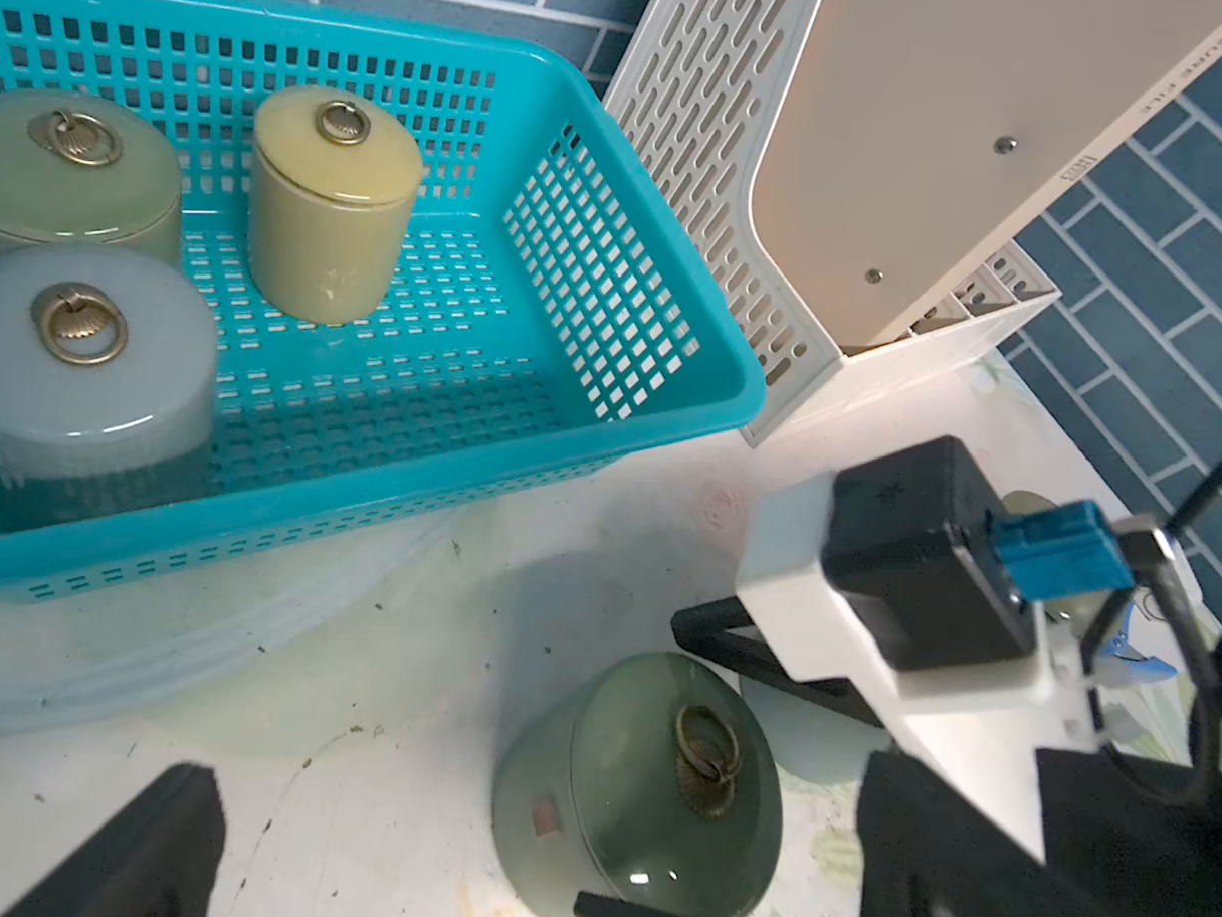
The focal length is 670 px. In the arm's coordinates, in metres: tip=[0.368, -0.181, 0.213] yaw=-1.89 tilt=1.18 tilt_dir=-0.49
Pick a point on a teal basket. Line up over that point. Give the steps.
Teal basket: at (551, 349)
Going straight down, the gripper lands at: (325, 891)
Gap right in the image ~ 0.087 m
Gap up in the image ~ 0.264 m
Image right, in the arm's axes = (cos(yaw), sin(yaw)) = (cos(-1.89), sin(-1.89)) = (-0.314, -0.949)
Image up, in the arm's axes = (-sin(yaw), cos(yaw)) = (0.949, -0.314)
Move = gap right * image right + gap up * image up = 0.087 * (-0.314, -0.949) + 0.264 * (0.949, -0.314) = (0.223, -0.165) m
New position = tip + move = (0.368, -0.181) + (0.223, -0.165) = (0.591, -0.346) m
Length of the move = sqrt(0.223**2 + (-0.165)**2) = 0.277 m
Lined up before the move (within 0.02 m)? 0.277 >= 0.02, so no
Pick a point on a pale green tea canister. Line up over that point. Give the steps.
Pale green tea canister: at (48, 164)
Going straight down, the gripper lands at: (325, 891)
Gap right in the image ~ -0.154 m
Gap up in the image ~ 0.197 m
Image right, in the arm's axes = (cos(yaw), sin(yaw)) = (cos(-1.89), sin(-1.89)) = (-0.314, -0.949)
Image up, in the arm's axes = (-sin(yaw), cos(yaw)) = (0.949, -0.314)
Move = gap right * image right + gap up * image up = -0.154 * (-0.314, -0.949) + 0.197 * (0.949, -0.314) = (0.235, 0.084) m
New position = tip + move = (0.368, -0.181) + (0.235, 0.084) = (0.603, -0.097) m
Length of the move = sqrt(0.235**2 + 0.084**2) = 0.250 m
Lined up before the move (within 0.02 m)? 0.250 >= 0.02, so no
